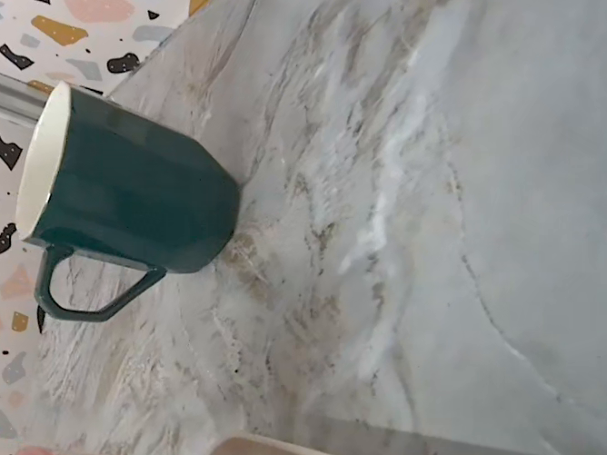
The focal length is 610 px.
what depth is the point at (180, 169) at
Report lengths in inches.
13.0 inches

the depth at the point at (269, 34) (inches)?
15.5 inches

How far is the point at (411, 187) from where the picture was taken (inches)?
10.6 inches

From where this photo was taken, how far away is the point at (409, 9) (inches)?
12.0 inches

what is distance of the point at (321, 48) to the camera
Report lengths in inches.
13.6 inches

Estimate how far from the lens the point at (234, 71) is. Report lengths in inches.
16.5 inches

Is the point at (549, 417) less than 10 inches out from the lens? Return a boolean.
true

